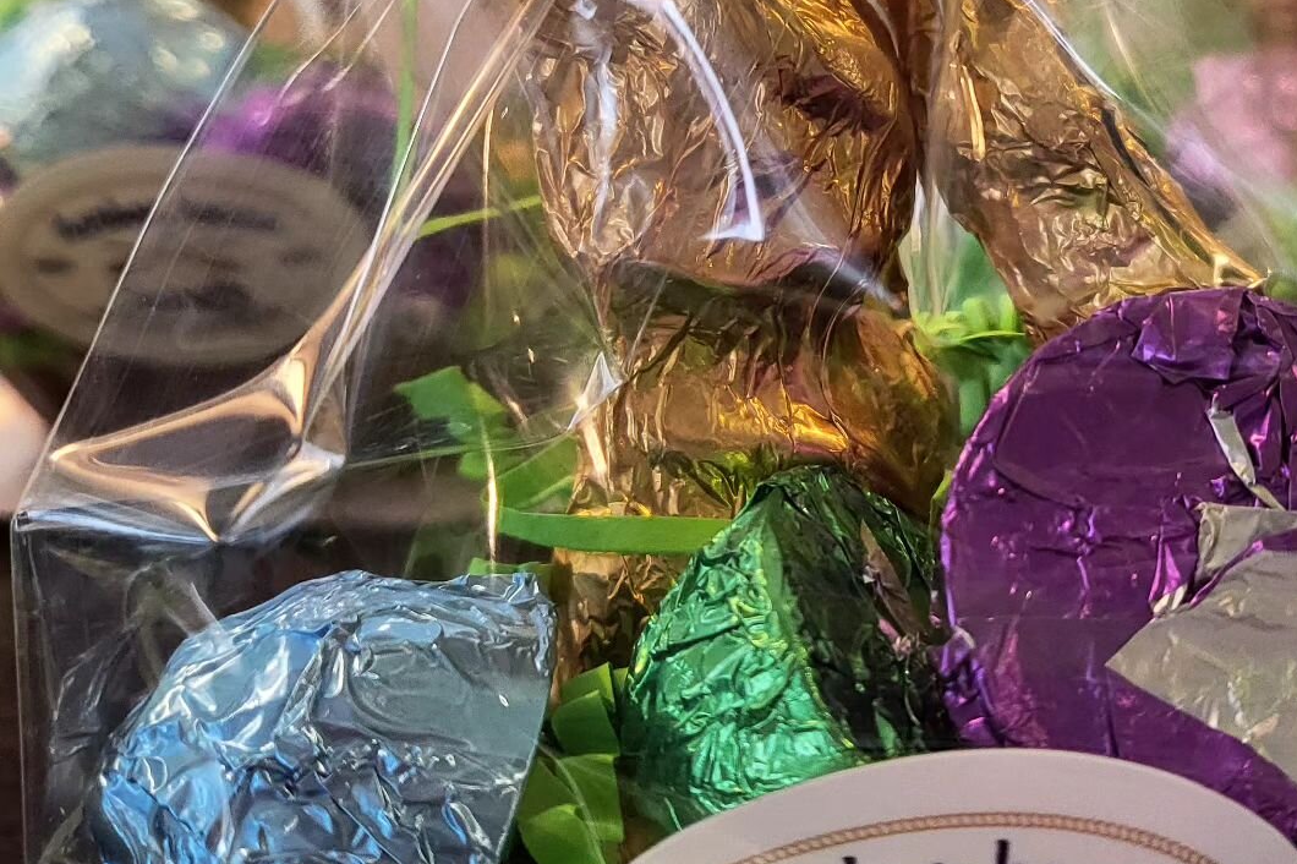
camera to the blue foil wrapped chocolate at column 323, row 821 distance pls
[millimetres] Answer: 138 millimetres
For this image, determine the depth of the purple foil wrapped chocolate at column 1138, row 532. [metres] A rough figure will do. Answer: 0.14 metres
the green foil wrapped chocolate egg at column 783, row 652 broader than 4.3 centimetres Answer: no
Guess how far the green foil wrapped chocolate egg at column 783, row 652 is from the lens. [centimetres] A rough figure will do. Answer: 14 centimetres
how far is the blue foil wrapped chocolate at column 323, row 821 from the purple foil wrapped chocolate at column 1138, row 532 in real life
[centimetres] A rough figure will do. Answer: 5 centimetres
